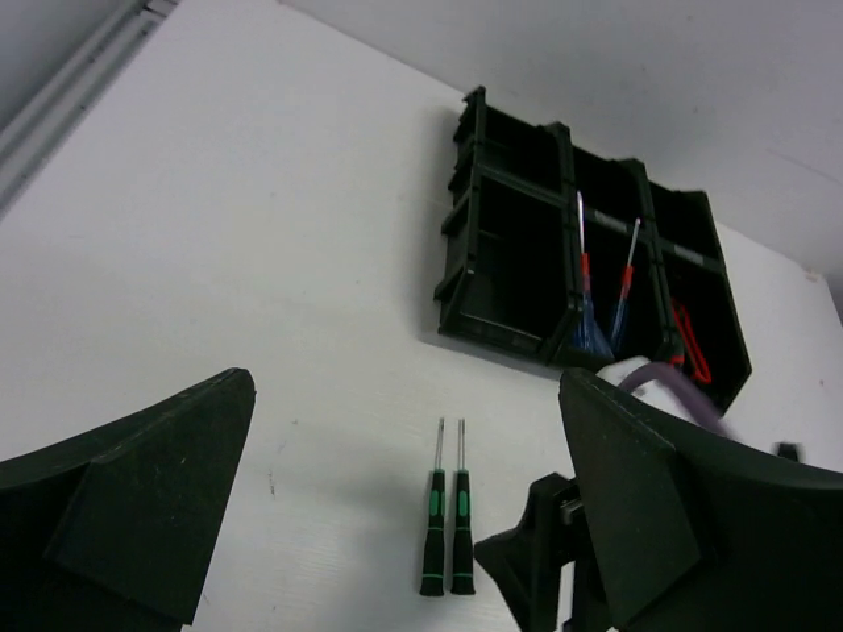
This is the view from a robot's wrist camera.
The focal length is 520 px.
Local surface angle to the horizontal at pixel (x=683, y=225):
78°
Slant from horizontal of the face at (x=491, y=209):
87°
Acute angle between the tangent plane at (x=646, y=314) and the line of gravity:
6°
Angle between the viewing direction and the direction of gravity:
37°
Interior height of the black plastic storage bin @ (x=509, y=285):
2.9 inches
